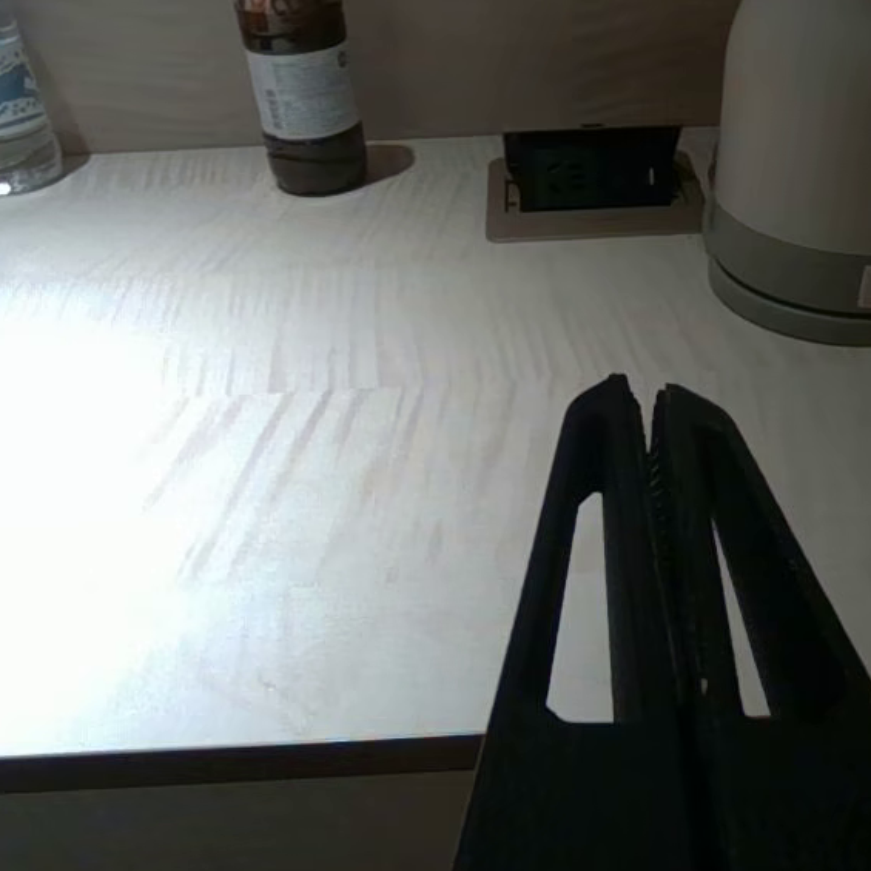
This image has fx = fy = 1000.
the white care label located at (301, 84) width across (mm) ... 59
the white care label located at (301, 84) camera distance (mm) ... 608
